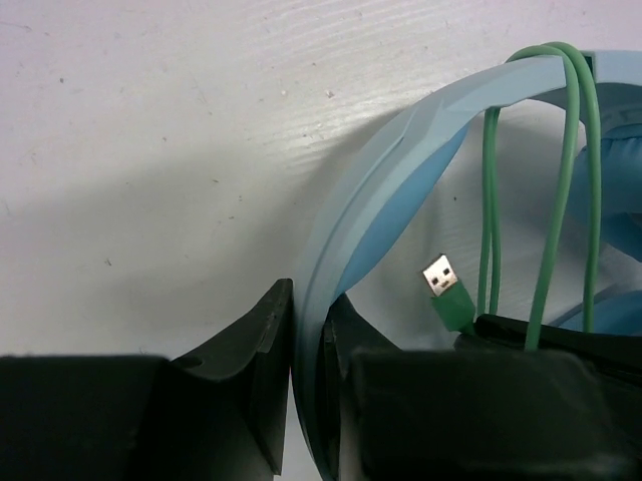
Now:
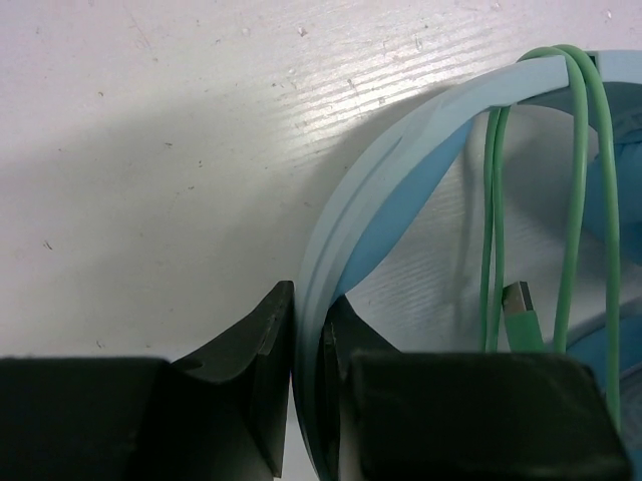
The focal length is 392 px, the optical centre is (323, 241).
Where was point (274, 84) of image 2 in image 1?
[305, 135]
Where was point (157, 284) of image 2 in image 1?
[197, 299]
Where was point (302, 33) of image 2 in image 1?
[330, 95]
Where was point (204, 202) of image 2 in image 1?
[241, 230]
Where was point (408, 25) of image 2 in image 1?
[417, 90]
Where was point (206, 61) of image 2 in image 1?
[250, 116]
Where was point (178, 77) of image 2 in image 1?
[227, 128]
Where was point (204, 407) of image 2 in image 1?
on the gripper
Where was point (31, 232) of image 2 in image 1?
[96, 251]
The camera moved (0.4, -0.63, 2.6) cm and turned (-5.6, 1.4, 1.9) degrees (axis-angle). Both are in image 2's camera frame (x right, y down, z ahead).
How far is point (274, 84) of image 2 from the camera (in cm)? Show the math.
Same point in image 1: (305, 135)
Lens distortion: small
With the camera's turn undone = (305, 135) rotated by (5.6, -1.4, -1.9) degrees = (290, 93)
Parallax in x = 290 - 274 = 16 px
Pixels from centre = 290 - 323 = -33 px
Depth = (focal length · move right - pixels from centre · move ahead) / parallax = (392 · 0.4 - (-33) · 2.6) / 16 = (156.8 - (-85.8)) / 16 = 242.6 / 16 = 15.2 cm
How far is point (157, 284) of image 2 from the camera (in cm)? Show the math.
Same point in image 1: (197, 299)
Lens distortion: small
With the camera's turn undone = (197, 299) rotated by (5.6, -1.4, -1.9) degrees = (189, 265)
Parallax in x = 189 - 157 = 32 px
Pixels from centre = 189 - 323 = -134 px
Depth = (focal length · move right - pixels from centre · move ahead) / parallax = (392 · 0.4 - (-134) · 2.6) / 32 = (156.8 - (-348.4)) / 32 = 505.2 / 32 = 15.8 cm
